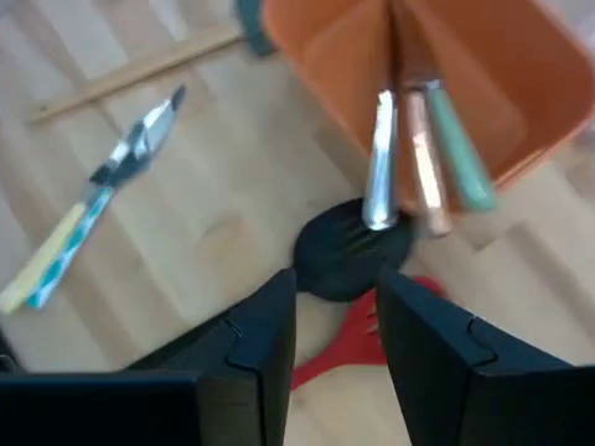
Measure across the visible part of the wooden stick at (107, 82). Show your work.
Physical size ≈ 21.0 cm
Opposite edges: (31, 114), (240, 27)
Apparent size = √((240 − 31)² + (114 − 27)²) = 226 px
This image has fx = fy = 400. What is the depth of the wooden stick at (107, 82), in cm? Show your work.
Depth = focal length × physical size / apparent size = 400 × 21.0 / 226 = 37.2 cm
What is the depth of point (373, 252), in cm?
29.9
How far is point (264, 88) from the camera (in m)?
0.349
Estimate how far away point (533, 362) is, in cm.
6.1
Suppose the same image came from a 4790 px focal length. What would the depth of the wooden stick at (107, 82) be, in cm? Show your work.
Depth = focal length × physical size / apparent size = 4790 × 21.0 / 226 = 445.1 cm
